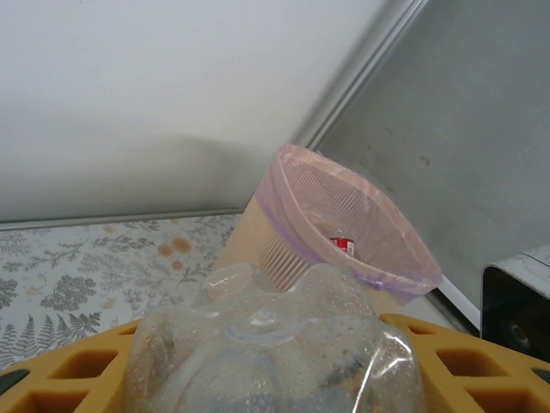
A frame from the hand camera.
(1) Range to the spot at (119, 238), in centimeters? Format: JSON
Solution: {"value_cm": 59.4}
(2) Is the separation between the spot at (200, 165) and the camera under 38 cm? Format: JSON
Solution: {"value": false}
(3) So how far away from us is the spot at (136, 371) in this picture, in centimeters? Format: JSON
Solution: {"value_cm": 6.5}
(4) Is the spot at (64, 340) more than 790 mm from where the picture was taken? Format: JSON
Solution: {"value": false}
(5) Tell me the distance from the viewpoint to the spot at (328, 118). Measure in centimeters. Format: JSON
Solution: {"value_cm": 81.9}
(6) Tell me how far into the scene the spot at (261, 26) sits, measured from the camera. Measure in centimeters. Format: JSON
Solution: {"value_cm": 56.3}
